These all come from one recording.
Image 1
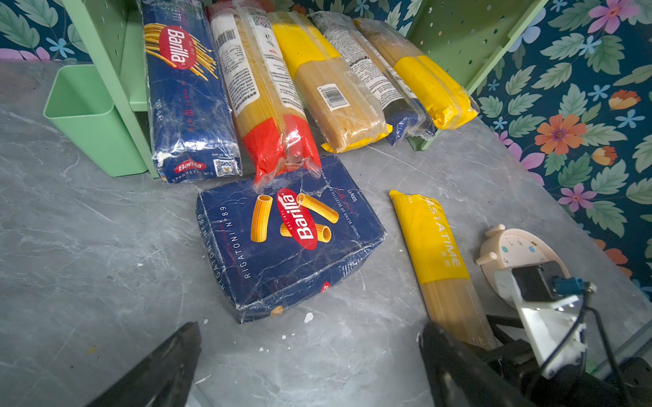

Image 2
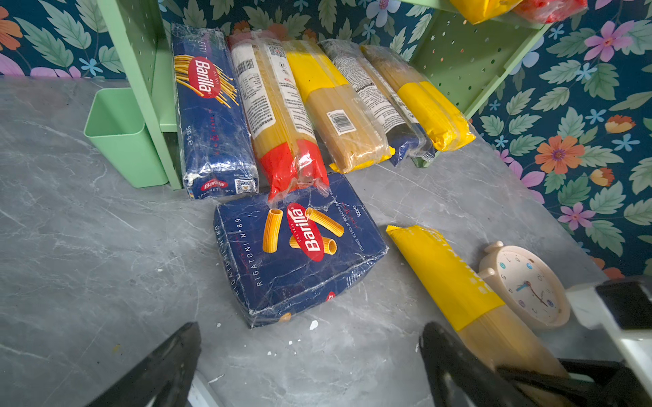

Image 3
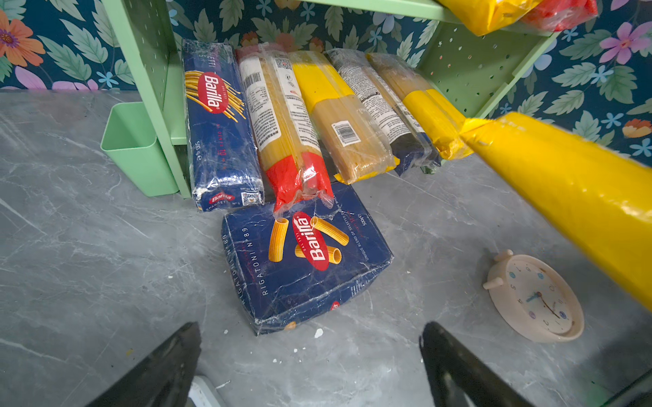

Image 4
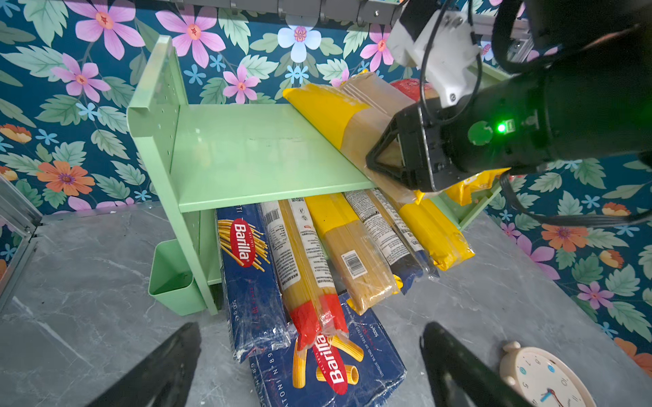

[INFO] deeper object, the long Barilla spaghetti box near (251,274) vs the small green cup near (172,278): the small green cup
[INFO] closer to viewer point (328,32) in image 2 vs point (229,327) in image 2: point (229,327) in image 2
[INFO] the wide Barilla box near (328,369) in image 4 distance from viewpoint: 330 mm
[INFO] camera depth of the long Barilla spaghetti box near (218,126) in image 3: 238 mm
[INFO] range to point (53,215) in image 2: 307 mm
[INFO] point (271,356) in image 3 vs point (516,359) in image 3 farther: point (516,359) in image 3
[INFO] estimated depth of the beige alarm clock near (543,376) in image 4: 392 mm
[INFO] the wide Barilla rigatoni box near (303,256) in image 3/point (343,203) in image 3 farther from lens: point (343,203) in image 3
